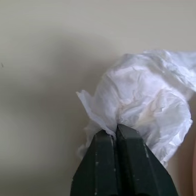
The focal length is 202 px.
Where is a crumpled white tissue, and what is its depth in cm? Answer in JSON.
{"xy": [148, 110], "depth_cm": 10.1}
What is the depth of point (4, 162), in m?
0.091
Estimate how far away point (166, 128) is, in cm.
9.7
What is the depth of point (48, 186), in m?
0.089
